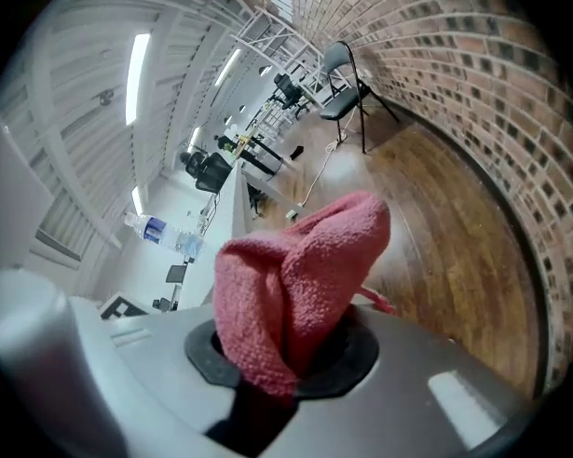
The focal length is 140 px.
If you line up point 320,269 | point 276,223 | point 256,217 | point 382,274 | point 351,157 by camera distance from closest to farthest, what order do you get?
point 320,269, point 382,274, point 351,157, point 276,223, point 256,217

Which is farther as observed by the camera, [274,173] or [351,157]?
[274,173]

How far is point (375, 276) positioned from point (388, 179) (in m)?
0.63

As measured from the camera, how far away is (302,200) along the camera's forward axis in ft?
4.72

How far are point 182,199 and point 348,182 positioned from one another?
473.1 centimetres

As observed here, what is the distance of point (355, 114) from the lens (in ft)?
4.17

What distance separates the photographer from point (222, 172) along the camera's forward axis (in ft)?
5.39

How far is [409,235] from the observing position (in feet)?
1.93

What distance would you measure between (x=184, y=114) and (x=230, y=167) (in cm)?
325.9

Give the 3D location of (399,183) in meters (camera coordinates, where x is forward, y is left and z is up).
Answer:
(0.714, -0.702, 0.277)

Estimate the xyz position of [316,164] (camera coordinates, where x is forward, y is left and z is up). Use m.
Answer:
(1.514, -0.345, 0.747)

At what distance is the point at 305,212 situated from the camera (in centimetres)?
106.8

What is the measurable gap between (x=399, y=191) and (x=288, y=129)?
3321 mm

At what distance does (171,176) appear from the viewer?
12.192 ft

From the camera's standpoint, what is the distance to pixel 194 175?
1.46 m

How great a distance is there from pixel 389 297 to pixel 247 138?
244.3 centimetres

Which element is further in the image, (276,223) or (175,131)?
(175,131)

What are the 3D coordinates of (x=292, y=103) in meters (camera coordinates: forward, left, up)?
(2.650, -0.137, 2.967)

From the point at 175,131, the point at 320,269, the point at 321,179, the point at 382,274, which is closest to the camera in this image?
the point at 320,269

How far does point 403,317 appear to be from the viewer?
0.47 m

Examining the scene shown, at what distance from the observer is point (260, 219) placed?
2043 millimetres

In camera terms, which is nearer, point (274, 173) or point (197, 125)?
point (274, 173)

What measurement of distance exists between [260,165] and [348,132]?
162.4cm
